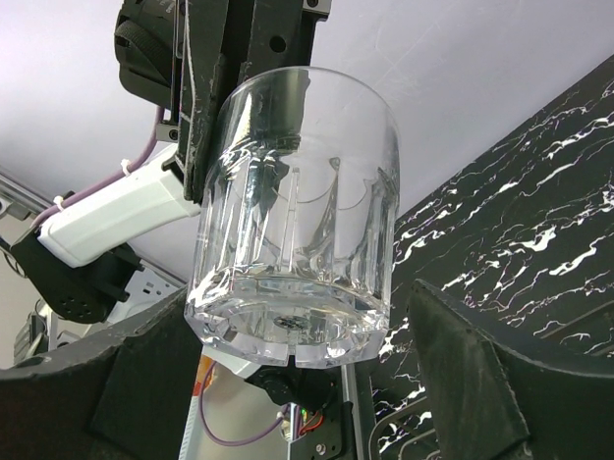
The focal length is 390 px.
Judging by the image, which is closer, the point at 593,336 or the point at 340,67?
the point at 593,336

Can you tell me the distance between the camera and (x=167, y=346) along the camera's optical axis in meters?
0.101

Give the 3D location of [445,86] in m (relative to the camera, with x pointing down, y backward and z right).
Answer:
(-0.231, -0.617, 0.223)

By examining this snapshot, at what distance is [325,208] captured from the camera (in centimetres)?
11.4

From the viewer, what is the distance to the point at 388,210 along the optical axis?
13.0cm

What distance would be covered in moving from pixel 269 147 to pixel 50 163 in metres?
0.747

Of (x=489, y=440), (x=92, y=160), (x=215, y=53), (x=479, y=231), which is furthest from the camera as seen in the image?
(x=92, y=160)

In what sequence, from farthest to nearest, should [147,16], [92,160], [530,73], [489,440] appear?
[92,160] > [530,73] > [147,16] > [489,440]

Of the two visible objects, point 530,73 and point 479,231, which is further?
point 530,73

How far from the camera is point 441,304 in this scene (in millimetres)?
110

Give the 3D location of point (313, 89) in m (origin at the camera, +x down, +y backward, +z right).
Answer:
(-0.049, -0.135, 0.002)

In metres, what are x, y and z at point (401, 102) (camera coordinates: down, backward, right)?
(-0.211, -0.634, 0.156)

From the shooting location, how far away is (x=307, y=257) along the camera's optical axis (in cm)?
10.6

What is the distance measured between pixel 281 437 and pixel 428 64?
64.0cm

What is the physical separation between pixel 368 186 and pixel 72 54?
665mm

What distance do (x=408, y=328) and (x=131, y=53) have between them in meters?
0.472

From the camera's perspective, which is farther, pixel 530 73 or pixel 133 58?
pixel 530 73

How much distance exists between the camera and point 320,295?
10.3cm

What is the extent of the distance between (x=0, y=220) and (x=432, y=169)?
809 millimetres

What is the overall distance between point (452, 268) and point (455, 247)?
0.037m

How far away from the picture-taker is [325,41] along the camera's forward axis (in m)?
0.587

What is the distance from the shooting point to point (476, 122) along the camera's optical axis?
0.647 metres

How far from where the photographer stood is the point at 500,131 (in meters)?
0.644
